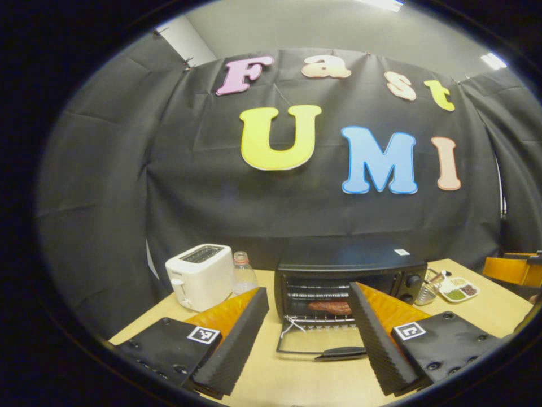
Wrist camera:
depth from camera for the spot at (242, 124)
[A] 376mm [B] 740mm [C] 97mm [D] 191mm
B
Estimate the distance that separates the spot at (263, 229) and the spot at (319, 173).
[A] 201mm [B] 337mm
B
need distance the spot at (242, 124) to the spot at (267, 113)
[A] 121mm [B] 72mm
A
